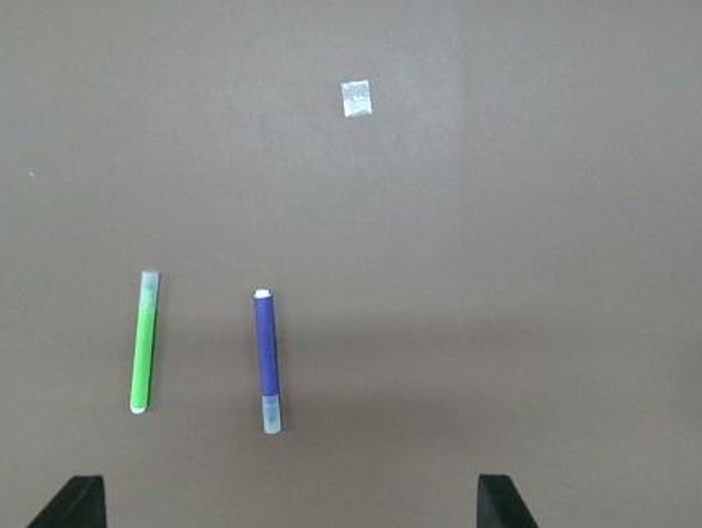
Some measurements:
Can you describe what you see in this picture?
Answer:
A green marker and a blue-purple marker lie on a plain grey-brown surface, with a small shiny silvery square further up and two dark gripper fingers at the bottom edge.
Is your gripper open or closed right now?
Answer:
My gripper is open.
What's the camera's distance to the green pen at (x=145, y=343) (cm)?
Answer:
57.2
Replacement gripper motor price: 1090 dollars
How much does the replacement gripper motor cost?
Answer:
The replacement gripper motor costs 1090 dollars.
The point at (x=404, y=468) — depth (cm)?
Answer:
58.6
From where this photo was taken, how far away is the purple-blue pen at (x=269, y=362) (cm)?
Answer:
57.0
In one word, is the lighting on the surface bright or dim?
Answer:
Dim
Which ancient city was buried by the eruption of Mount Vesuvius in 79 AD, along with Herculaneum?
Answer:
Pompeii was buried by that eruption.
Estimate how far from the lens the point at (x=183, y=113) is. Use cm.
Answer:
55.9
